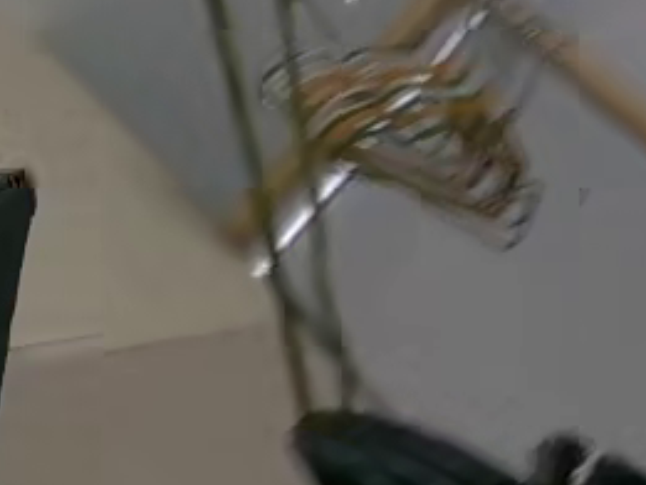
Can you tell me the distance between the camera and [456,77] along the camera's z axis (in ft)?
2.744

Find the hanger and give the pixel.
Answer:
(422, 120)

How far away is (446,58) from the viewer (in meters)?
0.842

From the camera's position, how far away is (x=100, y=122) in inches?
33.63

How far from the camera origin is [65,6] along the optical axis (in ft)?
2.873
